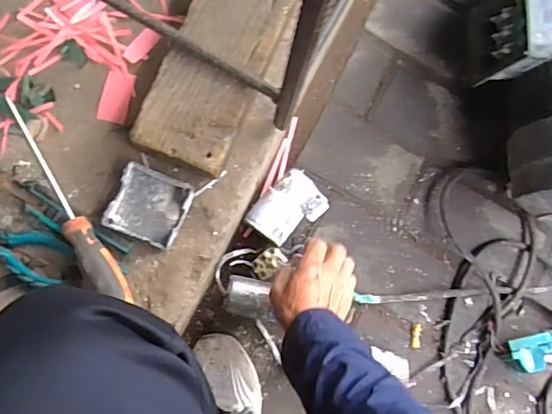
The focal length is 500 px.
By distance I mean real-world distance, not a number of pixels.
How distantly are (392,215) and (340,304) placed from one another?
0.809 ft

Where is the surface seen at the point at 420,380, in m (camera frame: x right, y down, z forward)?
(0.221, 0.266, 0.763)

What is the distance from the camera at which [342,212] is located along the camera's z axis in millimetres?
782

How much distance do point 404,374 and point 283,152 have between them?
0.38m

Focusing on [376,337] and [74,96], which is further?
[376,337]

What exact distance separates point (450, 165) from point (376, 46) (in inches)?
9.04

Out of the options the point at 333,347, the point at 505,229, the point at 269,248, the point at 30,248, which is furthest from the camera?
the point at 505,229

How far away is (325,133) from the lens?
78.7 cm

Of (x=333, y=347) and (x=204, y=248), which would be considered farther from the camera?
(x=204, y=248)

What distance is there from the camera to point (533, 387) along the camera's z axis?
0.78 meters

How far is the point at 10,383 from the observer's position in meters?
0.27

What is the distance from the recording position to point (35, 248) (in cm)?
54.9

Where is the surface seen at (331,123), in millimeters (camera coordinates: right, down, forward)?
(88, -131, 789)

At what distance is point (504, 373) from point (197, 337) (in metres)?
0.47

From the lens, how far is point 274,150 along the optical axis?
2.593 feet

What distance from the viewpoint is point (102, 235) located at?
21.26 inches

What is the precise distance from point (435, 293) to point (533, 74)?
0.38m

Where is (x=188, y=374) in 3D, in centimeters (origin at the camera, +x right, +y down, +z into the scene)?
(-5.8, 11.1, 33.5)

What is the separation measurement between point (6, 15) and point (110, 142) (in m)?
0.18

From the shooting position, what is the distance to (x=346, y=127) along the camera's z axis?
0.79 metres

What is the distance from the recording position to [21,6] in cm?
57.5

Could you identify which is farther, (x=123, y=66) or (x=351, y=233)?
(x=351, y=233)

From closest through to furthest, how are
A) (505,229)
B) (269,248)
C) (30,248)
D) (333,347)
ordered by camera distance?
(333,347) → (30,248) → (269,248) → (505,229)
